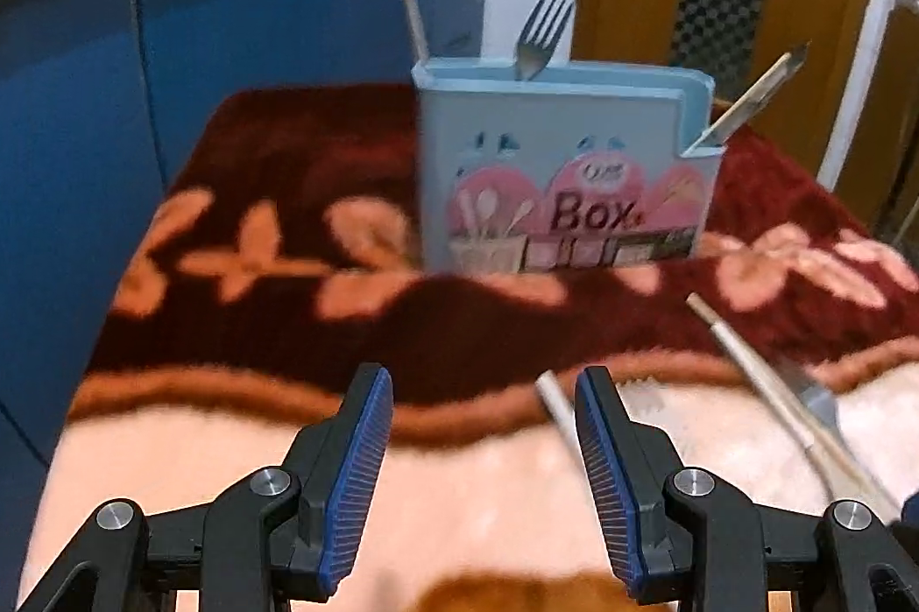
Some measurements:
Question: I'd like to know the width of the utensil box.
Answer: 12.8 centimetres

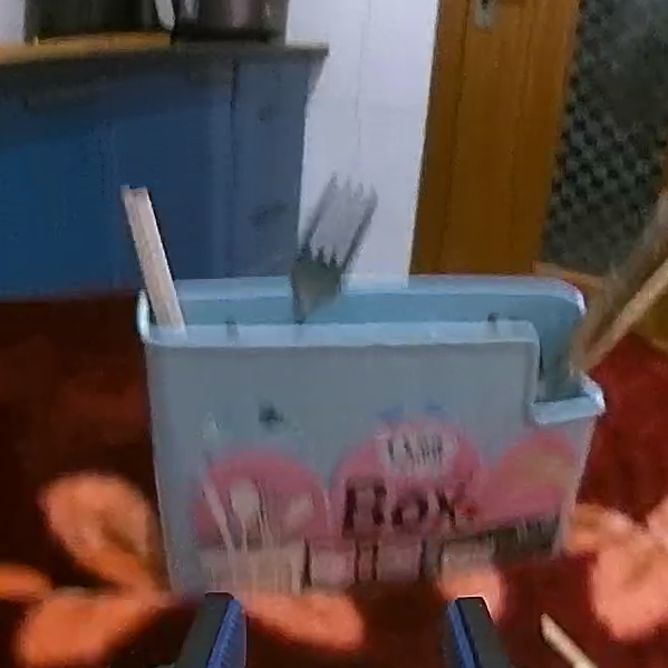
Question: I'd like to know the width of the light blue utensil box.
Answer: 12.8 centimetres

